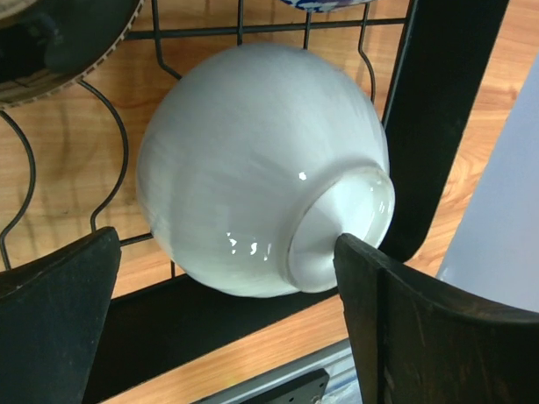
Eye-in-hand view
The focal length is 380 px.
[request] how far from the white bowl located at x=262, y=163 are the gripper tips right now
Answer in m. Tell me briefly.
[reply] Straight-line range from the fingertips to the white bowl located at x=262, y=163: 0.039 m.
